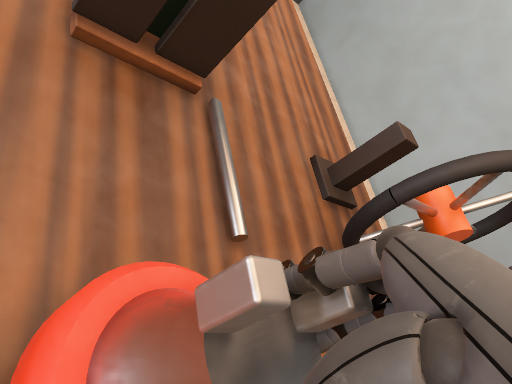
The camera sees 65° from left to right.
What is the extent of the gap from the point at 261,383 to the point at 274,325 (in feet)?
0.08

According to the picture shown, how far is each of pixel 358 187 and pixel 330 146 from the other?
0.261 ft

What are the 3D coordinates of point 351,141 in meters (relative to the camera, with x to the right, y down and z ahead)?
(0.739, -0.391, 3.111)

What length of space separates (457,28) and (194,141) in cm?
290.9

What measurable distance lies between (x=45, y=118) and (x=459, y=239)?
0.42 metres

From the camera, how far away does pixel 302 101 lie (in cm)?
66.3

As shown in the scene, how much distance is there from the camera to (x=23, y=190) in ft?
0.86

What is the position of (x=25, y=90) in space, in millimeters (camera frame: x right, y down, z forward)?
(-174, -77, 303)

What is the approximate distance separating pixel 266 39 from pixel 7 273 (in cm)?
57.7

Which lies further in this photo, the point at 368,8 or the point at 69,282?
the point at 368,8

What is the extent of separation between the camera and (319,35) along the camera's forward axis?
369.0 centimetres

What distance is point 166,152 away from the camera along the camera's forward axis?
1.233 ft

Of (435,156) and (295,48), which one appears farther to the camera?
(435,156)

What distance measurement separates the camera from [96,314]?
169 millimetres

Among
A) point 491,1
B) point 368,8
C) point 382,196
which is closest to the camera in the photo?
point 382,196

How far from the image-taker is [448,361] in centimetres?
6.9

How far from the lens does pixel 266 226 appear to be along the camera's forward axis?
16.71 inches

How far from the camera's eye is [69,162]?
0.30 meters

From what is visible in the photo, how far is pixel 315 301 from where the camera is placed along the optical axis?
6.26 inches

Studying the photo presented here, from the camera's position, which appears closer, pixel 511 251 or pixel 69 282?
pixel 69 282

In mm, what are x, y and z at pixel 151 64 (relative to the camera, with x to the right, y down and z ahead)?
(-106, -129, 408)

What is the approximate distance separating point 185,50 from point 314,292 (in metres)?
0.33

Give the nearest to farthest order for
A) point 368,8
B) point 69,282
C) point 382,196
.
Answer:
point 69,282 < point 382,196 < point 368,8
